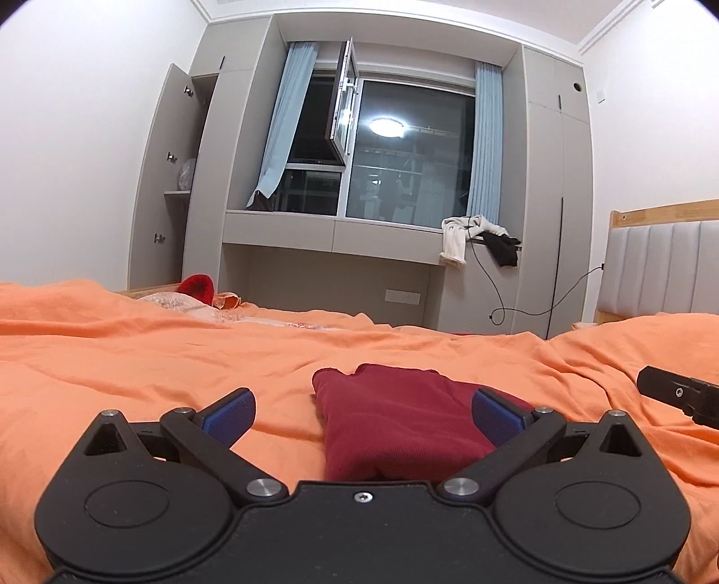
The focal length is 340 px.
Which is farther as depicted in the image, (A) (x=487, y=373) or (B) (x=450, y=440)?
(A) (x=487, y=373)

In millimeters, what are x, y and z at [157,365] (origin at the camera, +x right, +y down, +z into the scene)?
(-294, 71, 400)

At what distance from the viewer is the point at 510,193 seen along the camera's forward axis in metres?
2.112

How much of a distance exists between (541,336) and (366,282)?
50.07 inches

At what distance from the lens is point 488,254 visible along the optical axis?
189.6cm

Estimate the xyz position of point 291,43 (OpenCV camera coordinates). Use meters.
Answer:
(-0.663, -2.293, 2.121)

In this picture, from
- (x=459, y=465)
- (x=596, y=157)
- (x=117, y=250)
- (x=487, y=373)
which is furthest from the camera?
(x=596, y=157)

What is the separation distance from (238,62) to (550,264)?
2.535m

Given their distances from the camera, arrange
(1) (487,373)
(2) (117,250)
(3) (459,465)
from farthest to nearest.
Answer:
(2) (117,250), (1) (487,373), (3) (459,465)

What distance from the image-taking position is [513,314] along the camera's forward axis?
193.8cm

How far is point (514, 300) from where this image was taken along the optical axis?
6.332 feet

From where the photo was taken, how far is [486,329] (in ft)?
6.382

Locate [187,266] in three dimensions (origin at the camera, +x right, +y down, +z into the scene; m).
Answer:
(-1.158, -0.303, 1.914)

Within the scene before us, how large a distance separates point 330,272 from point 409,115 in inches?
62.88

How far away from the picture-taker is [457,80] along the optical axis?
231.1cm

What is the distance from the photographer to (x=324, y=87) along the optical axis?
2420mm

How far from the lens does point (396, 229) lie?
6.217 feet

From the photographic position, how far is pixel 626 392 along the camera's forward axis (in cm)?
45.4

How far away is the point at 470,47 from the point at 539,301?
203.3 centimetres

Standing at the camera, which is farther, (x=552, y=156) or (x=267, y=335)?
(x=552, y=156)

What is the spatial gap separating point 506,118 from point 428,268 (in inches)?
54.77

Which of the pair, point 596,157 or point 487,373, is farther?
point 596,157

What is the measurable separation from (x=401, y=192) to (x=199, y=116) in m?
1.797
